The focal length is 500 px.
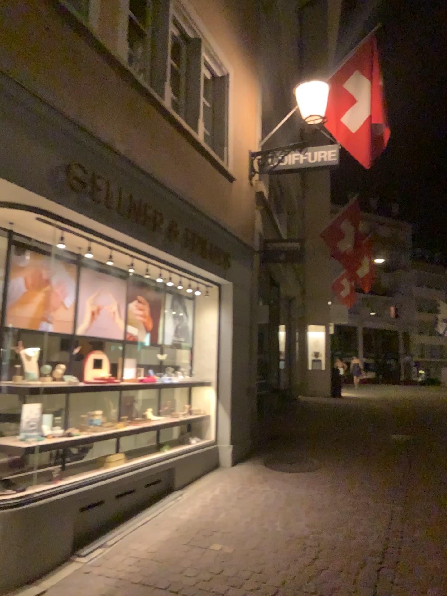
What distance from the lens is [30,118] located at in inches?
126

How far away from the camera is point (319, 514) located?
14.4 feet

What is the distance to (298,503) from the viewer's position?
183 inches

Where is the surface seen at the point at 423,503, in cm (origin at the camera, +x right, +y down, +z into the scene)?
(185, 195, 462)

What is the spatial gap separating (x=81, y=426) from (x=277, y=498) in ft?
6.45

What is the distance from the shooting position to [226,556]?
11.8ft

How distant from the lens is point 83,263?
460 cm

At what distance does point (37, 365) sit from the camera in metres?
3.84

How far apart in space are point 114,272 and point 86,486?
205 cm

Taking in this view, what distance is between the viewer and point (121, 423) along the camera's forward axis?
4777mm

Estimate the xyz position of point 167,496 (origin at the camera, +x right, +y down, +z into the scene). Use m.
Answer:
(-0.54, 2.01, 4.93)

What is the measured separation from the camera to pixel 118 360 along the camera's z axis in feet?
16.3

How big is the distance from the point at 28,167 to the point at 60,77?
797mm

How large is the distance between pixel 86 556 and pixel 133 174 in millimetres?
2983

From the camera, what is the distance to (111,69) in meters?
4.12

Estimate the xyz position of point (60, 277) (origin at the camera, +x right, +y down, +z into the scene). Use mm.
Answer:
(-1371, -123, 4238)

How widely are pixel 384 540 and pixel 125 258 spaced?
3.16 m

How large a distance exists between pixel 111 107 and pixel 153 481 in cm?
342
